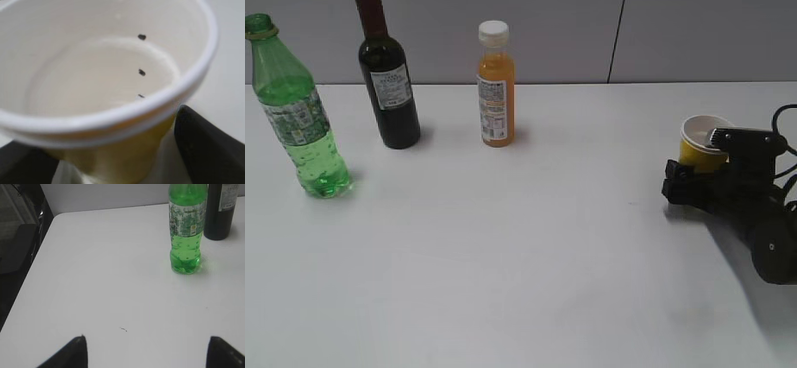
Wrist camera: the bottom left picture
<question>With respect to the gripper, is the sprite at 188,228 located on the left or on the right? Format: JSON</question>
<answer>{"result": "right"}</answer>
<question>Vertically, in the tool's frame, how far is it from the tool tip's line to the sprite at 188,228, in centimeters? Format: JSON Use signs: + is down.</question>
<answer>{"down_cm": -3.3}</answer>
<question>Distance from the jaw tips to the sprite at 188,228 along the approach axis, in centimeters? Format: JSON</question>
<answer>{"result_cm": 29.6}</answer>
